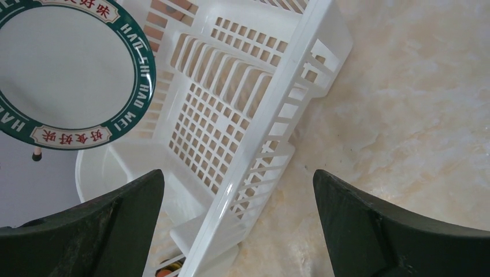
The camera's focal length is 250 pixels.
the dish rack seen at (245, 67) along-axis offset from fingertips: 0.243 meters
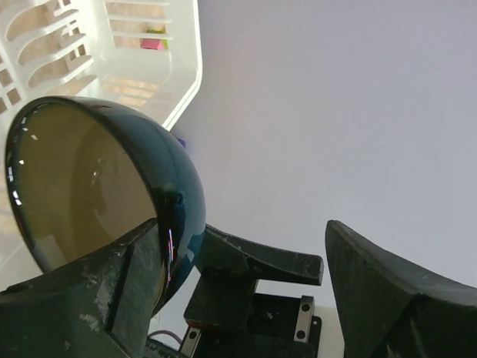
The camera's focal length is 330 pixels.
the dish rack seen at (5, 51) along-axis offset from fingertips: 0.217 meters
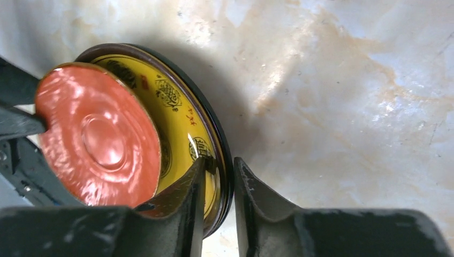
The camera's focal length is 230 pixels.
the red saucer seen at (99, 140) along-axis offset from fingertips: 0.023 meters
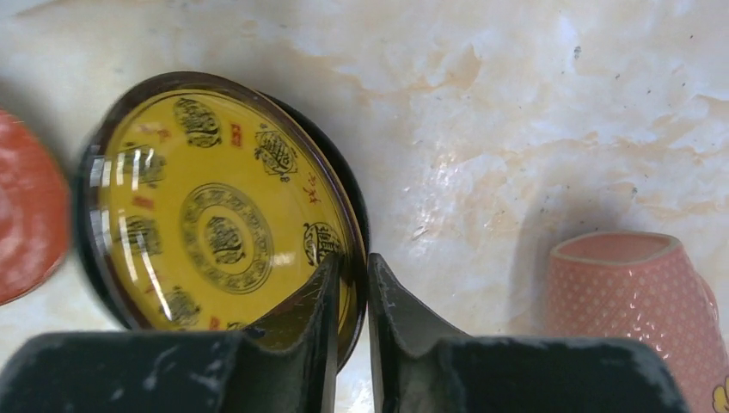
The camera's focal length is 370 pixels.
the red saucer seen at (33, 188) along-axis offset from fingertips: 0.043 meters
